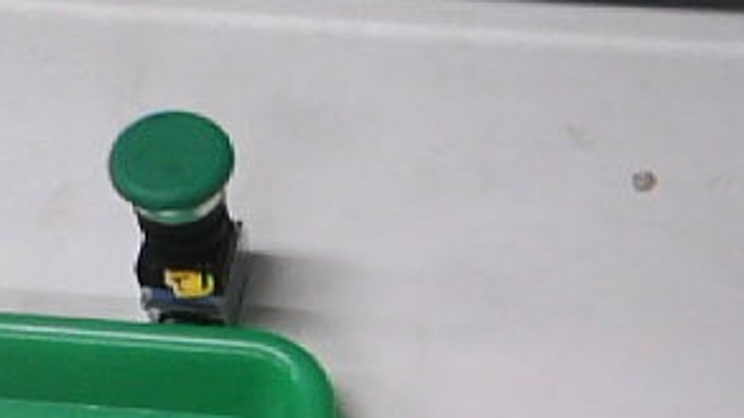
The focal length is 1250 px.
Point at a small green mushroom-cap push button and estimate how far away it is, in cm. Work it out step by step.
Position in the image: (169, 156)
Opposite edges: (114, 142), (223, 186)
Size in pixels = √((223 − 114)² + (186 − 142)²) = 118 px
True size ≈ 3.7 cm
Distance = focal length × true size ÷ size in pixels = 1250 × 3.7 ÷ 118 = 39.2 cm
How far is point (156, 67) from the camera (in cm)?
50.4
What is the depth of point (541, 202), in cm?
46.4
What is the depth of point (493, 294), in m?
0.443
